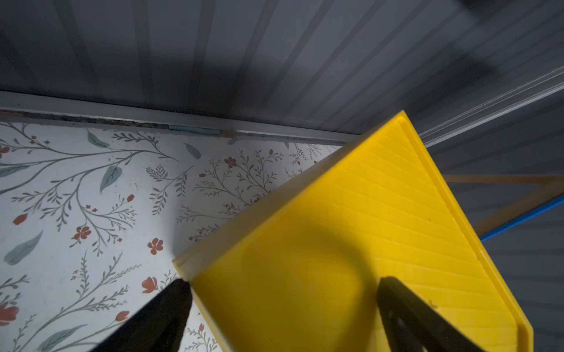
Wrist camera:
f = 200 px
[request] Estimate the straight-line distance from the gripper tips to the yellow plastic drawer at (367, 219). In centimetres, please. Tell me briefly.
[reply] About 5.8 cm straight-line.
